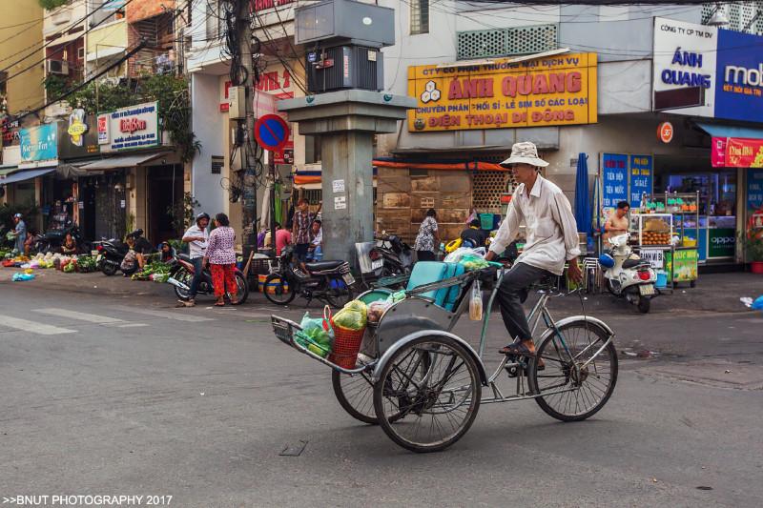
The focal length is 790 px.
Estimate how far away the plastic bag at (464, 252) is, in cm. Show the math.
Endpoints: (443, 259), (485, 251)
True size ≈ 30.0 cm
Apparent size = √((485 - 443)² + (259 - 251)²) = 43 px
Depth = focal length · true size / apparent size = 790 · 30.0 / 43 = 551.2 cm
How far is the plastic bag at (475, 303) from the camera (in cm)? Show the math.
Endpoints: (475, 280), (475, 320)
True size ≈ 27.2 cm
Apparent size = 320 - 280 = 40 px
Depth = focal length · true size / apparent size = 790 · 27.2 / 40 = 537.2 cm
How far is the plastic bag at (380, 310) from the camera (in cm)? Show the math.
Endpoints: (386, 300), (368, 322)
True size ≈ 18.9 cm
Apparent size = √((386 - 368)² + (322 - 300)²) = 28 px
Depth = focal length · true size / apparent size = 790 · 18.9 / 28 = 533.2 cm
